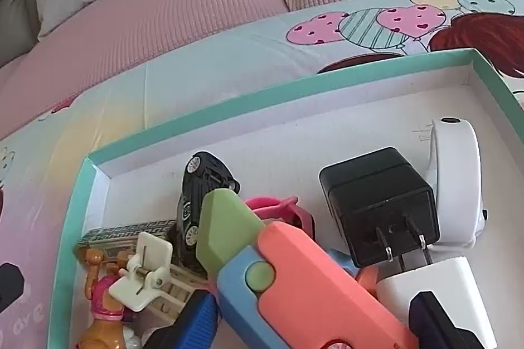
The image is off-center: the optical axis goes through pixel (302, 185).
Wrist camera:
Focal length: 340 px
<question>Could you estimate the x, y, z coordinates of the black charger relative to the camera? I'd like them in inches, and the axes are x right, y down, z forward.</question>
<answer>[1.1, 0.0, 5.3]</answer>
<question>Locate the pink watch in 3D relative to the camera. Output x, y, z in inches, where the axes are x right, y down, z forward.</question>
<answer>[-0.8, 0.0, 6.5]</answer>
